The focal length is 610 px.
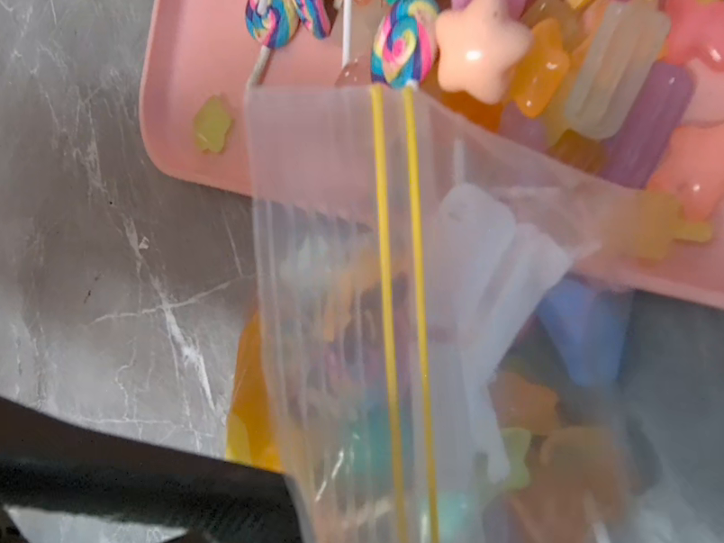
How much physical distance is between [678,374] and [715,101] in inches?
2.33

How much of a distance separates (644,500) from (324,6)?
17.1 cm

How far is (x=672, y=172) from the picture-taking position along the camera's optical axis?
0.145 meters

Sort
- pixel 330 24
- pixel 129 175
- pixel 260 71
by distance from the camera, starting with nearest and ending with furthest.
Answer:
pixel 330 24
pixel 260 71
pixel 129 175

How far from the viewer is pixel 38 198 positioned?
36.1 cm

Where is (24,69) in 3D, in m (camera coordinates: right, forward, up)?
(-0.208, 0.384, 0.114)

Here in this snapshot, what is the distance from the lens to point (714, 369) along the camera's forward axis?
139 mm

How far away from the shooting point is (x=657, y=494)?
14.3cm

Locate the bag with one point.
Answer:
[451,404]

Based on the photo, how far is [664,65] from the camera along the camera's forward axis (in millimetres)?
147

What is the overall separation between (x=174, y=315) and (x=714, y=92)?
216 mm

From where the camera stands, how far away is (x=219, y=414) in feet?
0.808

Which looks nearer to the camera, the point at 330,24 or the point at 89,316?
the point at 330,24

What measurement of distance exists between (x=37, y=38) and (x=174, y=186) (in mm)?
175

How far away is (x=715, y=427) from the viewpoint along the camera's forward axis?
0.137 m

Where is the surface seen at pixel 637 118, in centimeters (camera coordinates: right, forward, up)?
(6.6, 14.9, 3.4)

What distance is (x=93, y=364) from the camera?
0.311 metres
